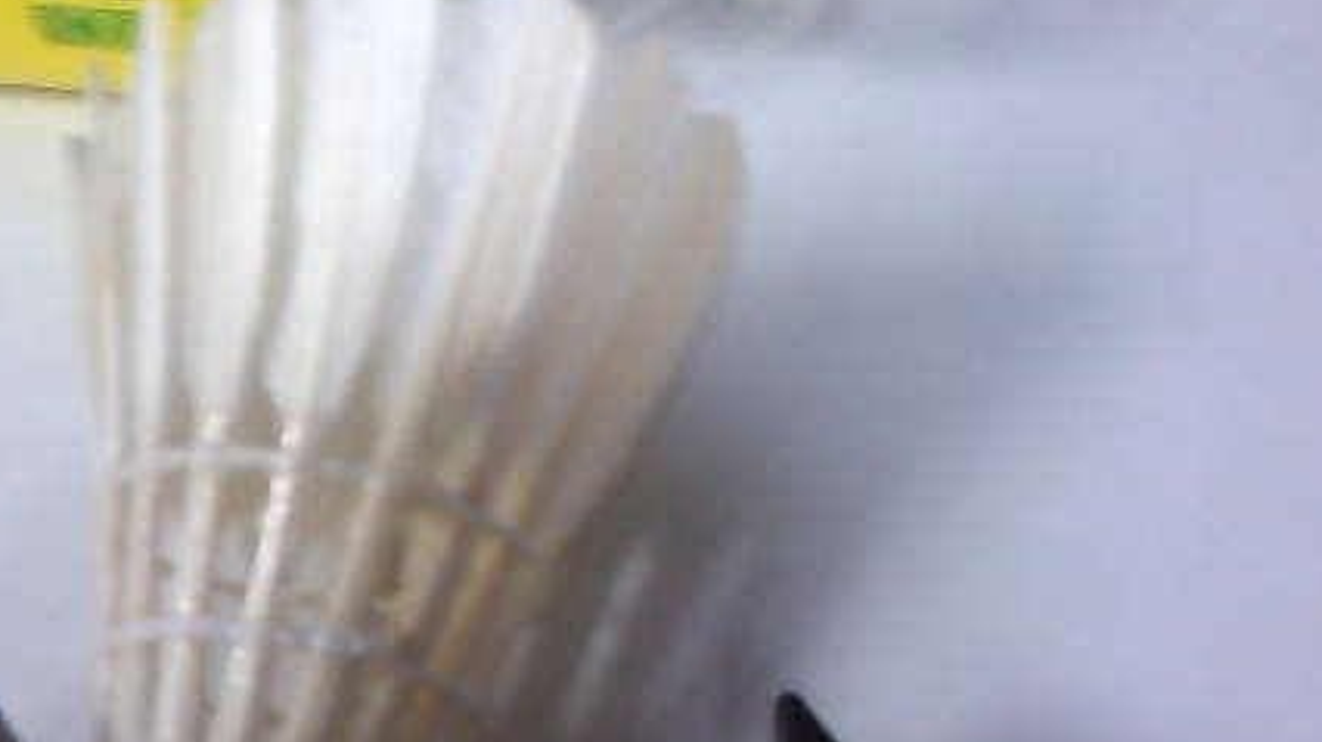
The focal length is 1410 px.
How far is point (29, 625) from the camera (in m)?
0.141
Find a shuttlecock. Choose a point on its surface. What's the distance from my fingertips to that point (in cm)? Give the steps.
Where the fingertips would meet: pixel (404, 719), depth ≈ 9.6 cm
Shuttlecock: pixel (404, 228), depth ≈ 10.2 cm
Ahead = object depth − fingertip depth = 10.2 − 9.6 = 0.6 cm
Right of the fingertips ≈ -0.1 cm
Down from the fingertips ≈ -3.3 cm
Total distance = √(ahead² + right² + down²) = √(0.6² + (-0.1)² + (-3.3)²) = 3.4 cm
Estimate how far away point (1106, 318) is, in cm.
14.7
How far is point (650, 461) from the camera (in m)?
0.143
